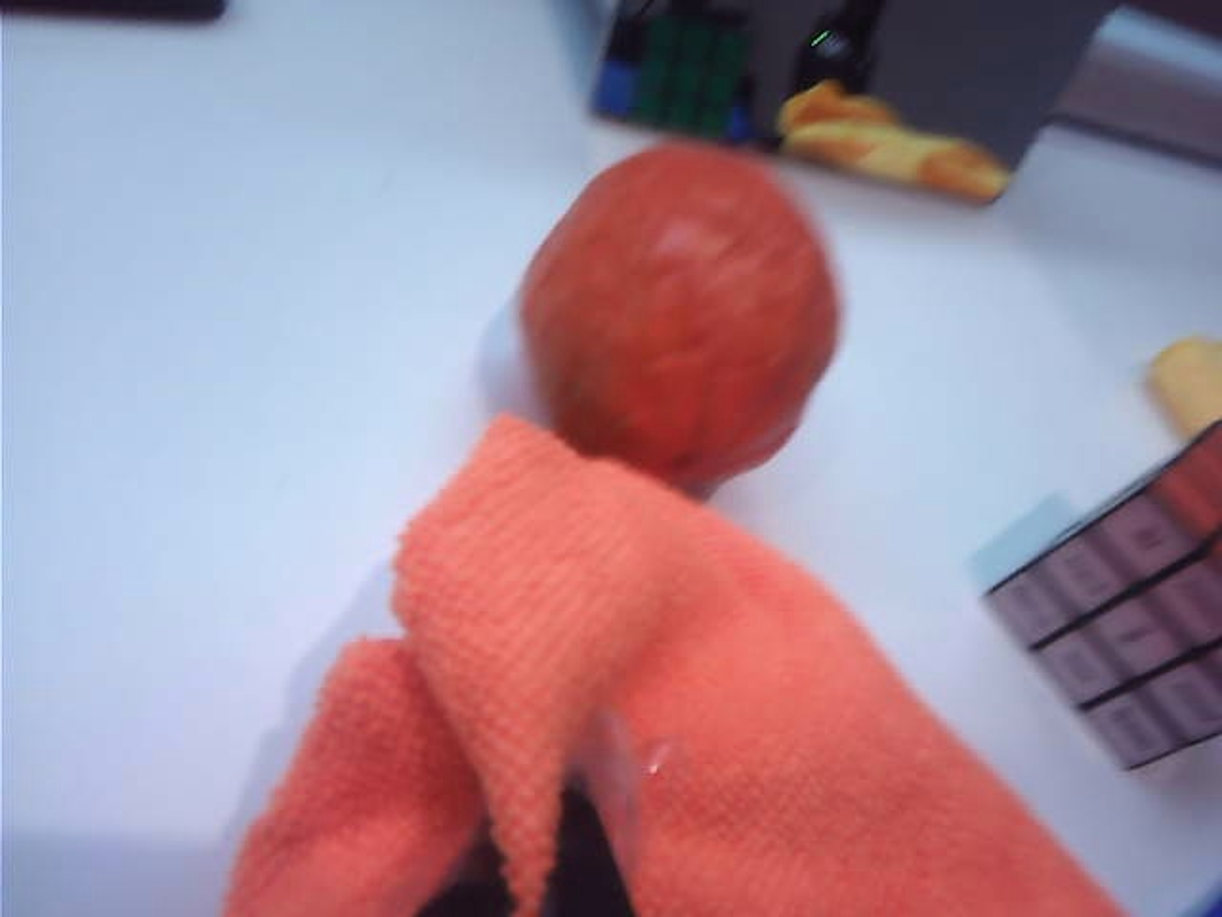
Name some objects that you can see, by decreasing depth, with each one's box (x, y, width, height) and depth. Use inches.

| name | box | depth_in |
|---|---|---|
| yellow object | [781, 120, 229, 81] | 14.4 |
| yellow object | [777, 80, 122, 56] | 13.1 |
| black plastic object | [792, 0, 92, 94] | 12.6 |
| rubik's cube | [596, 11, 152, 128] | 12.1 |
| rubik's cube | [987, 422, 235, 346] | 8.4 |
| red ball | [521, 143, 317, 346] | 6.7 |

